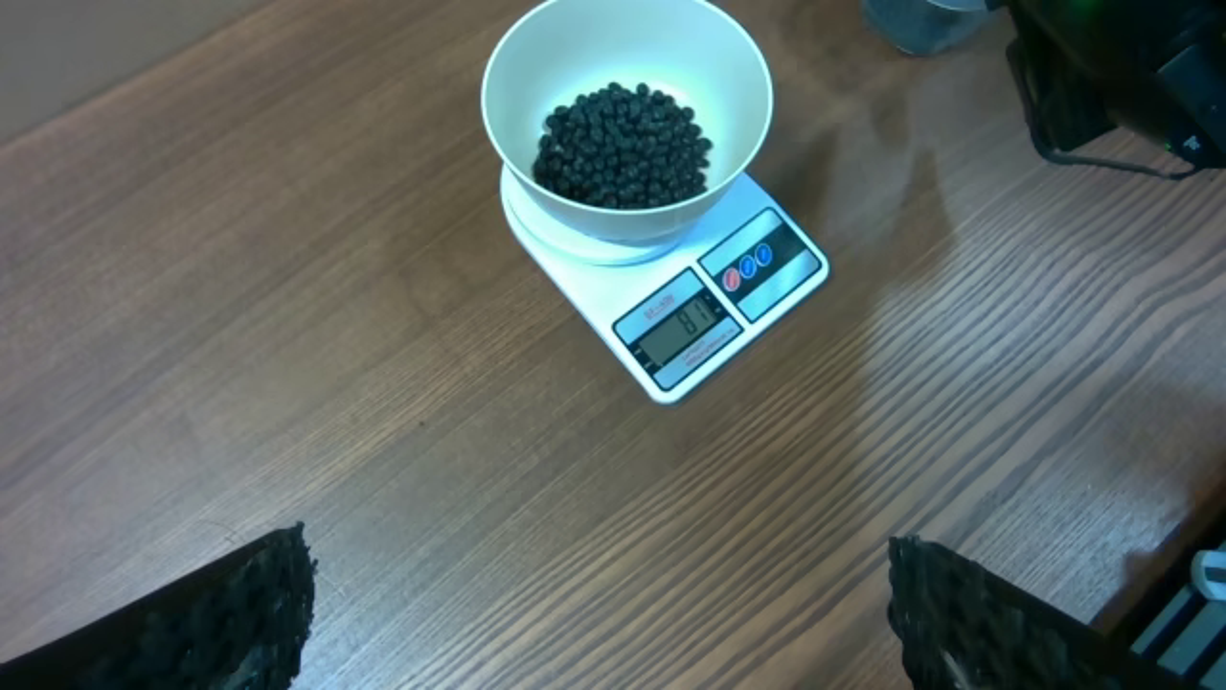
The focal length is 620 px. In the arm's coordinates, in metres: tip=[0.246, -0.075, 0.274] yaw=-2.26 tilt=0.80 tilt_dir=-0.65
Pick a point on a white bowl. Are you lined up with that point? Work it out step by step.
White bowl: pixel (581, 45)
Spot straight below the gripper: (627, 567)
Offset right in the image ≈ -0.030 m
Offset up in the image ≈ 0.318 m
Image right, in the arm's axes = (cos(yaw), sin(yaw)) = (cos(-2.26), sin(-2.26)) = (-0.636, -0.772)
Image up, in the arm's axes = (-sin(yaw), cos(yaw)) = (0.772, -0.636)
Move = offset right × image right + offset up × image up = -0.030 × (-0.636, -0.772) + 0.318 × (0.772, -0.636) = (0.265, -0.179) m
Goal = tip + move = (0.246, -0.075) + (0.265, -0.179) = (0.511, -0.254) m
Distance to move = √(0.265² + (-0.179)²) = 0.320 m
Lined up (within 0.02 m)? 0.320 ≥ 0.02, so no
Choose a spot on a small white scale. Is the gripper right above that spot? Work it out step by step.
Small white scale: pixel (679, 299)
Spot straight below the gripper: (627, 567)
Offset right in the image ≈ 0.033 m
Offset up in the image ≈ 0.162 m
Image right, in the arm's axes = (cos(yaw), sin(yaw)) = (cos(-2.26), sin(-2.26)) = (-0.636, -0.772)
Image up, in the arm's axes = (-sin(yaw), cos(yaw)) = (0.772, -0.636)
Move = offset right × image right + offset up × image up = 0.033 × (-0.636, -0.772) + 0.162 × (0.772, -0.636) = (0.104, -0.129) m
Goal = tip + move = (0.246, -0.075) + (0.104, -0.129) = (0.350, -0.204) m
Distance to move = √(0.104² + (-0.129)²) = 0.166 m
Lined up (within 0.02 m)? 0.166 ≥ 0.02, so no
